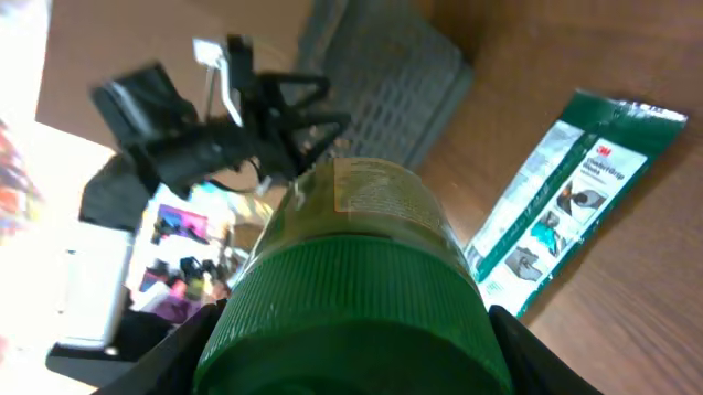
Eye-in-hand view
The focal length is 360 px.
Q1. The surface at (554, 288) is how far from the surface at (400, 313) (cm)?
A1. Approximately 42.0 cm.

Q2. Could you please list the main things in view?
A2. I can see a container with a green lid, a green and white packet, a grey keyboard-like object, a black mechanical device, a wooden surface and some blurry colourful items.

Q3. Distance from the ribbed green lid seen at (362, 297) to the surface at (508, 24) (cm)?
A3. Best guess: 69.9 cm.

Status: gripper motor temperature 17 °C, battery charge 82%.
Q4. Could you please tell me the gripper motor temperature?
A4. 17 °C

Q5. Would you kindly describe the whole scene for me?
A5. A container with a ribbed green lid is close to the camera, above a brown wooden surface. A printed packet and a grey, keyboard-like object lie beyond it. On the left, a black mechanical device stands in front of a bright, blurry background with colourful items.

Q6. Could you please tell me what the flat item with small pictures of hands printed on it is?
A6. It is a green and white 3M packet lying on the wooden surface.

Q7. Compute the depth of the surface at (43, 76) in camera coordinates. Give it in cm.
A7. It's about 82.0 cm away.

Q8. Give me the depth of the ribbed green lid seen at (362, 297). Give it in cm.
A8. It's roughly 7.0 cm from the lens.

